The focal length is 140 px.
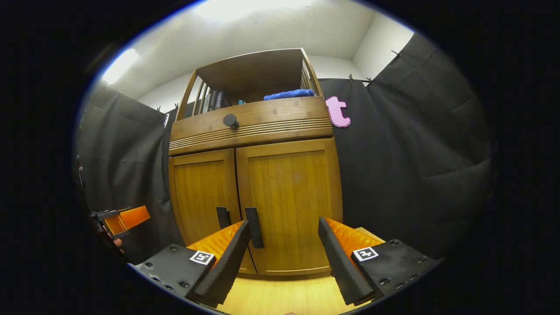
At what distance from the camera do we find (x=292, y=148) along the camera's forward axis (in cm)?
36.4

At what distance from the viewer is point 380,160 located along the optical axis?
0.84 m

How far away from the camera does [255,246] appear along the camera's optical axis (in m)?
0.31

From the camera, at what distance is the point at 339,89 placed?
97.7 cm

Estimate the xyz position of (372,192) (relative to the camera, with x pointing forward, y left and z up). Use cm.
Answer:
(82.6, -65.6, -25.8)

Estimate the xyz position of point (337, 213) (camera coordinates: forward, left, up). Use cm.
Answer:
(32.7, -14.9, -15.9)

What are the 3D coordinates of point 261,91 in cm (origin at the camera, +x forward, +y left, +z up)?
(81.1, 12.5, 52.0)

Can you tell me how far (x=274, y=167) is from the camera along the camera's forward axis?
0.36 metres

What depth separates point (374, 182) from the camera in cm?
83.3

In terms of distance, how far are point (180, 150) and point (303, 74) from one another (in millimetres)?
722

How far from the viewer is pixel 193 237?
361 mm

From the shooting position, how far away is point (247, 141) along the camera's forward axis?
379 mm

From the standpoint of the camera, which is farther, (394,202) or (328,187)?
(394,202)

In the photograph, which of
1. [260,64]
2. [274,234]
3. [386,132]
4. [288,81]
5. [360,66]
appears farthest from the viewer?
[360,66]

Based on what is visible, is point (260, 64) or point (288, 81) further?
point (288, 81)

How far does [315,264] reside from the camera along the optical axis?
1.037 feet

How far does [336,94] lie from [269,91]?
1.855 ft

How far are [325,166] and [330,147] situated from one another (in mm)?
59

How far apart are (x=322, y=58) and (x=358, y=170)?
1.70 m

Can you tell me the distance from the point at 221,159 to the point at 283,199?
0.714 ft

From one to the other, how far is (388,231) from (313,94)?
47.01 inches

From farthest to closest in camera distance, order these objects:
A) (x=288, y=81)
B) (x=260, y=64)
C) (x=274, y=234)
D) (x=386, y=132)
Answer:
(x=386, y=132) → (x=288, y=81) → (x=260, y=64) → (x=274, y=234)

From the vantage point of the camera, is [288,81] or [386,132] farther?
[386,132]
